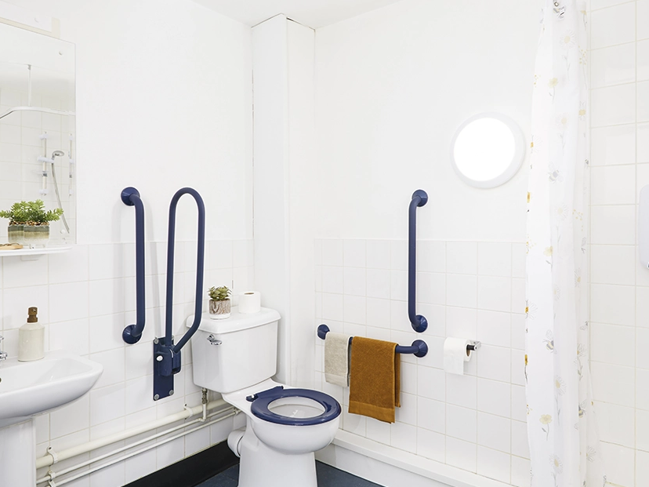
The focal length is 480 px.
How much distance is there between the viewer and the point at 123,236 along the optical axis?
2.15 metres

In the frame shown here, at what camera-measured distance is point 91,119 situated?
2.02m

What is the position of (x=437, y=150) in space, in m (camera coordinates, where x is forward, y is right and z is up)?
(2.21, 0.53, 0.43)

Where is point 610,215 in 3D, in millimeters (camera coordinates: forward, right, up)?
(1758, 1072, 106)

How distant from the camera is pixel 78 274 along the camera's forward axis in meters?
2.00

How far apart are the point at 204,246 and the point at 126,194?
474 millimetres

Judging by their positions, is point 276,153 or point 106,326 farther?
point 276,153

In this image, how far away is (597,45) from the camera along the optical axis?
5.84ft

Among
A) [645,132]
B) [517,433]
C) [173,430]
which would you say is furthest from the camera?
[173,430]

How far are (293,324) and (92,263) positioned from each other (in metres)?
1.03

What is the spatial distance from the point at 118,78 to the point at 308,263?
4.23ft

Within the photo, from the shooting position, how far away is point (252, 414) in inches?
85.3

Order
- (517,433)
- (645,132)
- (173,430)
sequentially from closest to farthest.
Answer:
(645,132) → (517,433) → (173,430)

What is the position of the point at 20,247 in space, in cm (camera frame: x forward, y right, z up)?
(174, -108, -1)

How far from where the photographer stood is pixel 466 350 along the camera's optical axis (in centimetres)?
207

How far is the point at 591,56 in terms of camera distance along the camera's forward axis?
1.80 metres

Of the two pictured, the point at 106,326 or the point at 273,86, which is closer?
the point at 106,326

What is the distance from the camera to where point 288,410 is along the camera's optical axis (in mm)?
2336

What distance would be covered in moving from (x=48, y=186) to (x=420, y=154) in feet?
5.21

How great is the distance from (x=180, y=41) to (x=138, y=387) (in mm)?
1639

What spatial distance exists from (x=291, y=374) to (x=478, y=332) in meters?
1.04

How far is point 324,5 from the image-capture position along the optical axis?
7.85 ft

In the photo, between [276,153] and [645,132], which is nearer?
[645,132]
